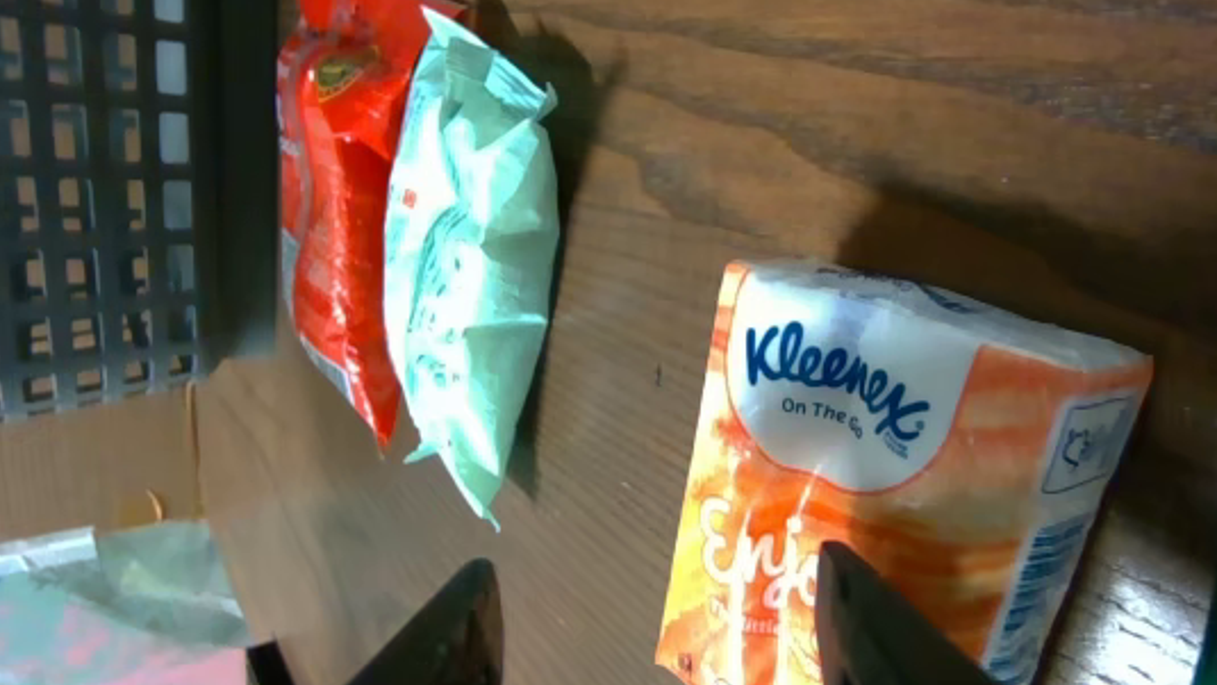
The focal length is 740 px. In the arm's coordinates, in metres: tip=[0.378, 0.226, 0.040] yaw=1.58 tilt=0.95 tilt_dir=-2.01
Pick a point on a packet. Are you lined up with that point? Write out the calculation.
Packet: pixel (915, 422)
Spot straight below the gripper: (752, 575)
Error right in the image ≈ 0.024 m
Error up in the image ≈ 0.026 m
Image right, in the arm's axes = (cos(yaw), sin(yaw)) = (cos(1.58), sin(1.58)) = (-0.009, 1.000)
Image up, in the arm's axes = (-sin(yaw), cos(yaw)) = (-1.000, -0.009)
Move = error right * image right + error up * image up = 0.024 * (-0.009, 1.000) + 0.026 * (-1.000, -0.009) = (-0.026, 0.024) m
Goal = tip + move = (0.378, 0.226) + (-0.026, 0.024) = (0.352, 0.250) m
Distance to move = sqrt((-0.026)^2 + 0.024^2) = 0.035 m
Lined up (within 0.02 m)? 0.035 >= 0.02, so no
